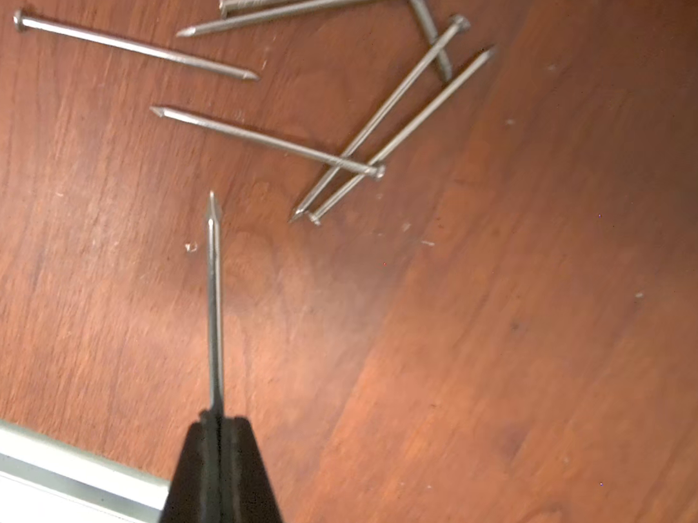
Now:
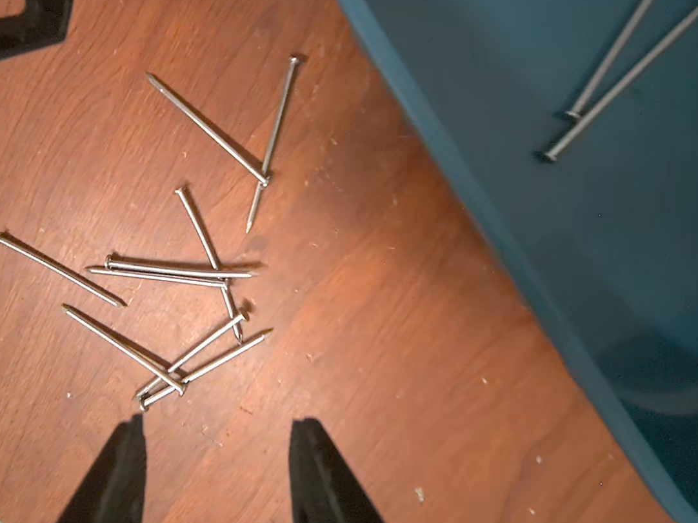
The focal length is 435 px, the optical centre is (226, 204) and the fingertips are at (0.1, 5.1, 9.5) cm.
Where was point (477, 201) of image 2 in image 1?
out of view
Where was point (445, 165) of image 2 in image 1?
out of view
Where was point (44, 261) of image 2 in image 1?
[107, 40]
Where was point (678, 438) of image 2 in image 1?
out of view
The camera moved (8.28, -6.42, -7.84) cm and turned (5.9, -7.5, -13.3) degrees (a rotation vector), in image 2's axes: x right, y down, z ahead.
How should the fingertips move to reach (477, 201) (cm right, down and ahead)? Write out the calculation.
Match in image 1: out of view, so can't triangulate
Depth by eye ≈ 11.7 cm
Right of the camera = (x − centre x) × depth / focal length = (477 − 226) × 11.7 / 435 = 6.8 cm
Down from the camera = (y − centre y) × depth / focal length = (201 − 204) × 11.7 / 435 = -0.1 cm
From the fingertips = (right, down, depth) − fingertips = (6.8, -0.1, 11.7) − (0.1, 5.1, 9.5) = (6.7, -5.2, 2.2) cm
Between the fingers? no
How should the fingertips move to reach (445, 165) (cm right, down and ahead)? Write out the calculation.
Match in image 1: out of view, so can't triangulate
Depth by eye ≈ 11.9 cm
Right of the camera = (x − centre x) × depth / focal length = (445 − 226) × 11.9 / 435 = 6.0 cm
Down from the camera = (y − centre y) × depth / focal length = (165 − 204) × 11.9 / 435 = -1.1 cm
From the fingertips = (right, down, depth) − fingertips = (6.0, -1.1, 11.9) − (0.1, 5.1, 9.5) = (5.9, -6.2, 2.4) cm
Between the fingers? no
